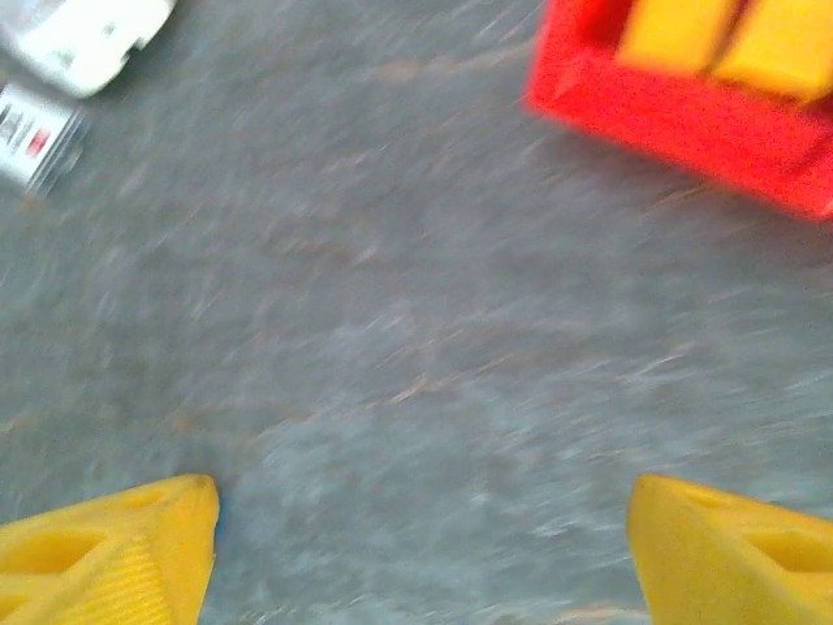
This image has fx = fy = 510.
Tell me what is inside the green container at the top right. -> The container is red; it holds yellow-orange pieces.
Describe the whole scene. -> A grey, streaked surface fills most of the view, with two yellow gripper fingers reaching in from the bottom corners. A red container holding yellow-orange pieces is at the top right. At the top left are a white object and a small clear-edged item with a white label that has dark and red markings.
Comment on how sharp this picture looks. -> The picture is blurry, with the surface and the objects on it looking smeared.
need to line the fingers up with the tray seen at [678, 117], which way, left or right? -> right
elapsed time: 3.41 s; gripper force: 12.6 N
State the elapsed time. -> 3.41 s
